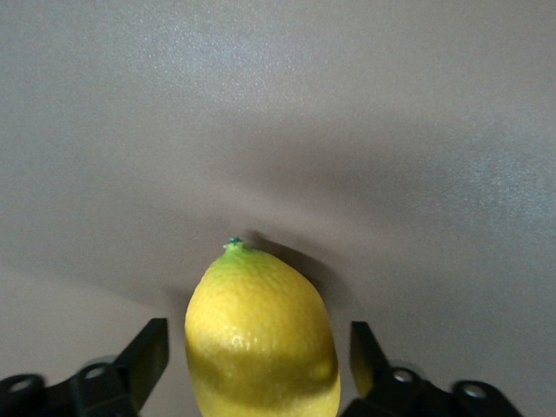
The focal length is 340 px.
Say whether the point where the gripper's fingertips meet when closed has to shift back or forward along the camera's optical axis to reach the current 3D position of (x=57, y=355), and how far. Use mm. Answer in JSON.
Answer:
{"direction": "forward", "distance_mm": 28}

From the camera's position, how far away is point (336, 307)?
6.64 inches

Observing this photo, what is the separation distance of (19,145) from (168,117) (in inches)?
3.01

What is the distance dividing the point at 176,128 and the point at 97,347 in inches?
5.23

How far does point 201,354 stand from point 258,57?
0.119 metres

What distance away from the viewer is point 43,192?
165mm

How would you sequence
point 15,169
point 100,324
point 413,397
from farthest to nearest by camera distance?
1. point 100,324
2. point 15,169
3. point 413,397

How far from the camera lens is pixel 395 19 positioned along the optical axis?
0.434ft

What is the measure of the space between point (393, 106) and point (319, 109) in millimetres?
31

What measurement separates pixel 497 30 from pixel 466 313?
0.125 m

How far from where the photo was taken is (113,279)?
0.175m

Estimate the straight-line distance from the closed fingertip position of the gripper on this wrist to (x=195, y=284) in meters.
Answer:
0.043

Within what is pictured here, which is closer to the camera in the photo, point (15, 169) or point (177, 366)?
point (15, 169)

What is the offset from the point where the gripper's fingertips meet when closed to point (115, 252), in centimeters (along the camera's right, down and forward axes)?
(-7.4, -4.2, 0.7)

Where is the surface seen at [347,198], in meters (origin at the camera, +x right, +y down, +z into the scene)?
(0.031, -0.006, 0.153)

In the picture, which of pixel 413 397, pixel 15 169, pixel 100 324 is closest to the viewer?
pixel 413 397

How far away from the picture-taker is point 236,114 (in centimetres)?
14.7

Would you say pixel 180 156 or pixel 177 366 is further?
pixel 177 366

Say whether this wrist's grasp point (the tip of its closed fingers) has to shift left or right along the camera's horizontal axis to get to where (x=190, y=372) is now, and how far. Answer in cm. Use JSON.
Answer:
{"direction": "left", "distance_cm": 2.5}

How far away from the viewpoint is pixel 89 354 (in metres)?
0.190

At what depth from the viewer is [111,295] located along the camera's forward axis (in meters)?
0.178

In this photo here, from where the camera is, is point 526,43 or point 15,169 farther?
point 15,169

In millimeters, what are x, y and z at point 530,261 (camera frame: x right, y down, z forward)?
(115, 23, 154)

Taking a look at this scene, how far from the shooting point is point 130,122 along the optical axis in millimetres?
152

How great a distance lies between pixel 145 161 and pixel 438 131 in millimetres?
131

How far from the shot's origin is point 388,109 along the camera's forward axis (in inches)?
5.57

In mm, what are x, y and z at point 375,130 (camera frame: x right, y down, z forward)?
(41, -35, 144)
